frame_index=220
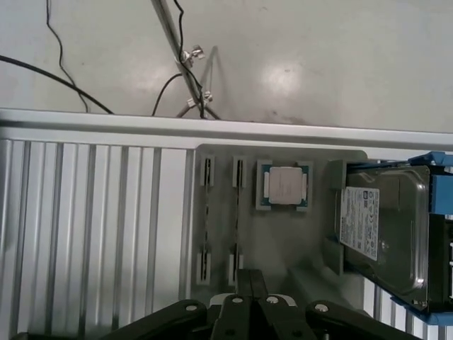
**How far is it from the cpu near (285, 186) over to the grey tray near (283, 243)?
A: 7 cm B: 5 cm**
A

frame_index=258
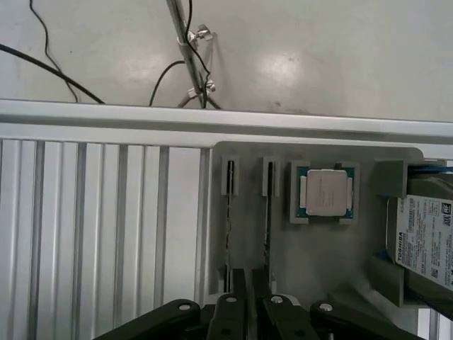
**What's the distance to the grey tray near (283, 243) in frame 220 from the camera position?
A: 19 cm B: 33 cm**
B

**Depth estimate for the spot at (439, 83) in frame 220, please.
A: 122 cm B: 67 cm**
A

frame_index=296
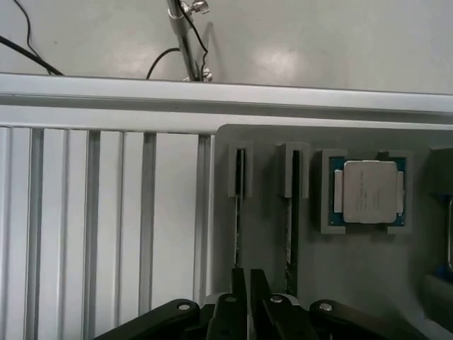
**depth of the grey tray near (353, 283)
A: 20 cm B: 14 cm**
A

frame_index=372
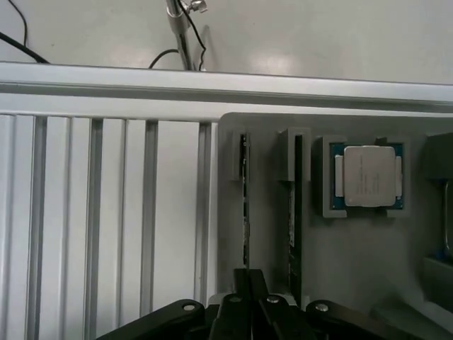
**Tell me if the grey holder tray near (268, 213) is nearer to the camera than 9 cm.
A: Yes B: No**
B

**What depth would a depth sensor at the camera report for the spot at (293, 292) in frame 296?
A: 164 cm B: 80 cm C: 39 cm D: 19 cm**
D

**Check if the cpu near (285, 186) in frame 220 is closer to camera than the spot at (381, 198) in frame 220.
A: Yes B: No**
B

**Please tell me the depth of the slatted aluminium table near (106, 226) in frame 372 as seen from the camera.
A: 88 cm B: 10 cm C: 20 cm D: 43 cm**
C

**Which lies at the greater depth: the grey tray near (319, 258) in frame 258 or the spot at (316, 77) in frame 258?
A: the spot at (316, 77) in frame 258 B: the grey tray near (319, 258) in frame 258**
A

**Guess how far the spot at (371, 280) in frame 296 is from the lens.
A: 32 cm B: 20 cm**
B

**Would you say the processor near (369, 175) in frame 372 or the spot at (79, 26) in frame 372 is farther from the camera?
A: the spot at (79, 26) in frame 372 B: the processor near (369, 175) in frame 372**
A

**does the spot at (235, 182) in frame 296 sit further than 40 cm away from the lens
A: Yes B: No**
B

